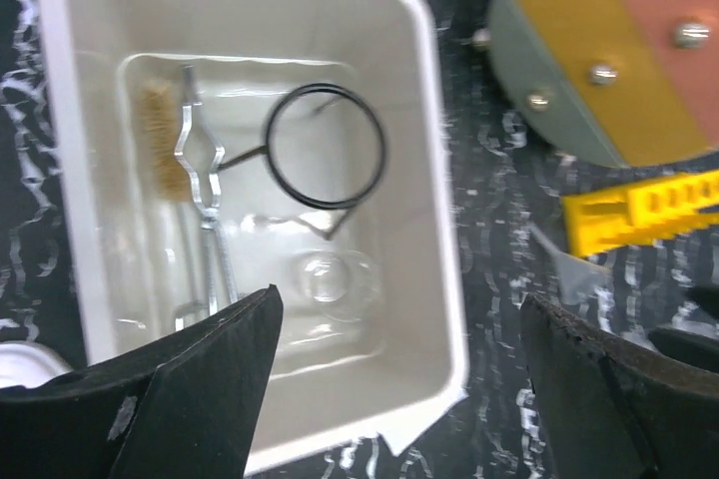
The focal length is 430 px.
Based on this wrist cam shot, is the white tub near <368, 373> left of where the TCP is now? Yes.
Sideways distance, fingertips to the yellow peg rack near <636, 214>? 24.7 cm to the right.
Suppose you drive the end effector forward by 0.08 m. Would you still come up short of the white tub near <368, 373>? No.
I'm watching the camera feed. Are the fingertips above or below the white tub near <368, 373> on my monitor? Above.
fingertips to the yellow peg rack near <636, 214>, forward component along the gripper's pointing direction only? 23.0 cm.
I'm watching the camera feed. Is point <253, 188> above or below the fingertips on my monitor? Above.
